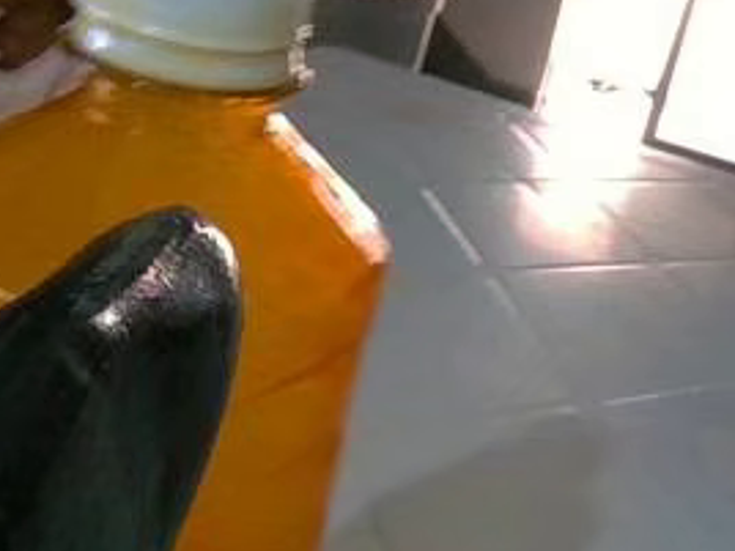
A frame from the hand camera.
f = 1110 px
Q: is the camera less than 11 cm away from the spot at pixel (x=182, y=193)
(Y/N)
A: N.
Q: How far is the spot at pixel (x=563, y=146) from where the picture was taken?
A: About 74.5 cm.
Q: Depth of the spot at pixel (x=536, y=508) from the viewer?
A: Somewhere near 37.6 cm.
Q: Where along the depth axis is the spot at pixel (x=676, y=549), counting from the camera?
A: Around 37.0 cm.
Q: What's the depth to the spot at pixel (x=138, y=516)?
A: I'd estimate 8.2 cm.
